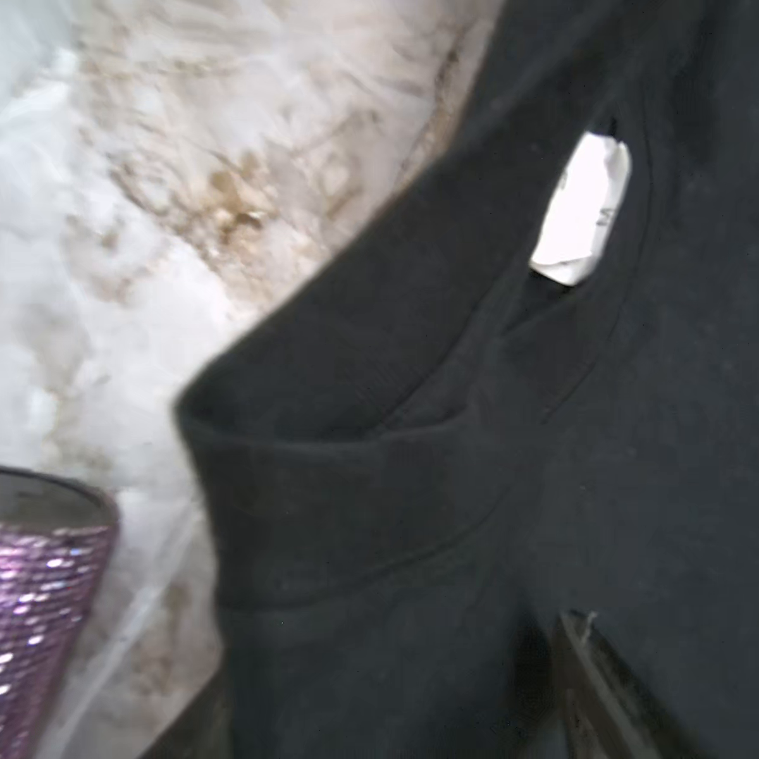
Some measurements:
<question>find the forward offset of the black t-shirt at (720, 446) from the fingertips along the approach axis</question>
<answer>0.029 meters</answer>
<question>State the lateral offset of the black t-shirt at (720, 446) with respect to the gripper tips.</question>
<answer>right: 0.074 meters</answer>
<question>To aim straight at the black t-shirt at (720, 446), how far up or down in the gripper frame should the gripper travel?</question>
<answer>up: 0.027 meters</answer>
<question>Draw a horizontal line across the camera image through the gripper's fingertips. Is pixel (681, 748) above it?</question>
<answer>no</answer>
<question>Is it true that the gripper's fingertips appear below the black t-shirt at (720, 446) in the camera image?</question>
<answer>yes</answer>
